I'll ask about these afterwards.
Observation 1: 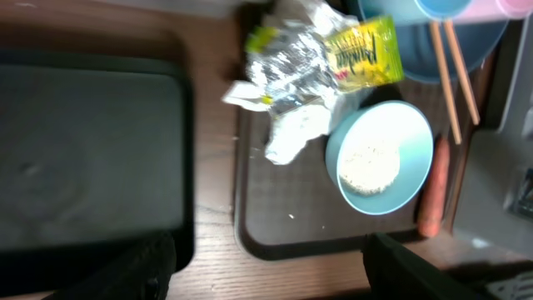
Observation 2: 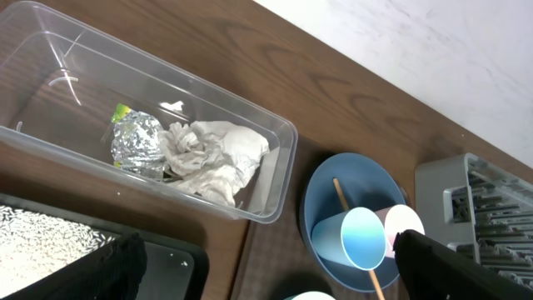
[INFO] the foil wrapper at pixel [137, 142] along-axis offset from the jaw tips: 222 mm.
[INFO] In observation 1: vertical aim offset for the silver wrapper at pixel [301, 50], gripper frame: Up by 47 mm.
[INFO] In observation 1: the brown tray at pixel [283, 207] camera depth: 308 mm.
